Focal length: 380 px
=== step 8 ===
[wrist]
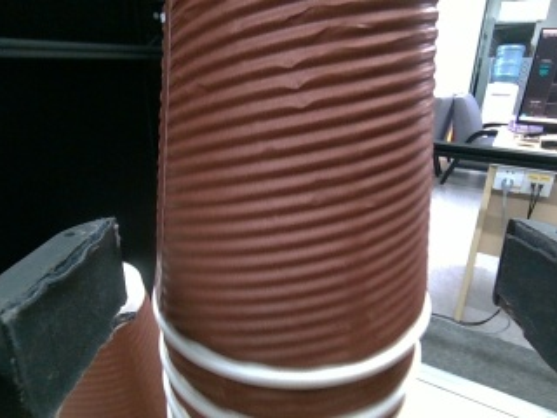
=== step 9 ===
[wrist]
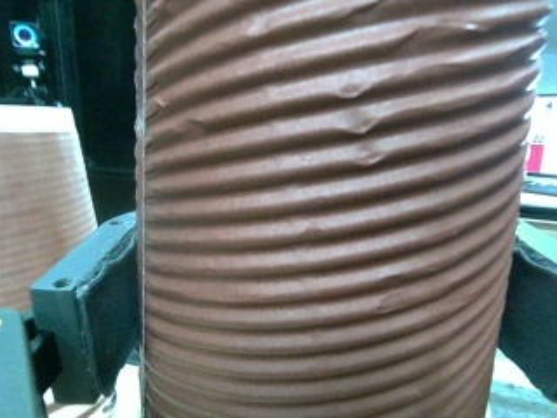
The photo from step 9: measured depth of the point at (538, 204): 109.6 centimetres
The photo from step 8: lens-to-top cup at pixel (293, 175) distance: 7.9 centimetres
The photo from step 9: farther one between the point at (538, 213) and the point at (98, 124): The point at (98, 124)
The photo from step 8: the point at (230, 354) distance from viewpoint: 9.0 centimetres
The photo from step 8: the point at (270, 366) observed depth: 8.8 centimetres
